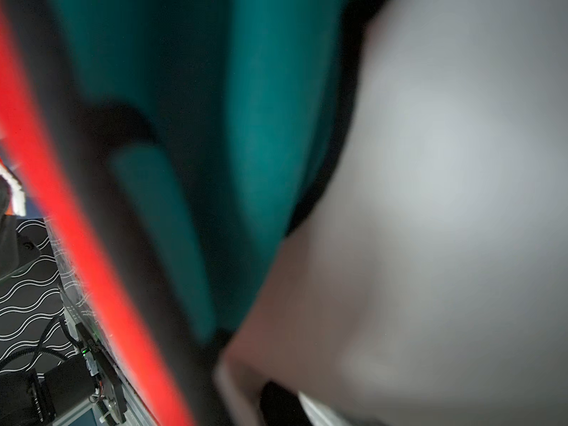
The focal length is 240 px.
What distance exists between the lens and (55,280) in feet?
1.668

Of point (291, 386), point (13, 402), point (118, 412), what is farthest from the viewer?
point (118, 412)

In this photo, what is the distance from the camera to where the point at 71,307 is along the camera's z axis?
0.445 meters

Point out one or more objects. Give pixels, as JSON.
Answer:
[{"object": "jacket", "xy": [254, 148]}]

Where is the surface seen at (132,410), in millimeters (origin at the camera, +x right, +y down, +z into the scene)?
(-221, 268, 323)

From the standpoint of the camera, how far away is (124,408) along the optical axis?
335 mm

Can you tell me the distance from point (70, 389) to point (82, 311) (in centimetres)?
11.4

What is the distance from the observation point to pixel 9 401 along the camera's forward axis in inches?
10.26

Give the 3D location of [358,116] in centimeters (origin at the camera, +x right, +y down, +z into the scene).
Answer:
(1.4, -1.8, 4.9)

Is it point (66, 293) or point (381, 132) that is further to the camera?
point (66, 293)

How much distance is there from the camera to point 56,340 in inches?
20.24

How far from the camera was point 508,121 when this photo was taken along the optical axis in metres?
0.039

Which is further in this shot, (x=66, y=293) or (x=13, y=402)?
(x=66, y=293)

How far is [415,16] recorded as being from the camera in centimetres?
4.3

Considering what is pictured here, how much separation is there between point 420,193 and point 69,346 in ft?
2.678

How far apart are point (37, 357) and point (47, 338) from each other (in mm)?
40

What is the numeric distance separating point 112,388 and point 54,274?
0.372 m

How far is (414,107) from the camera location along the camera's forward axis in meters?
0.046
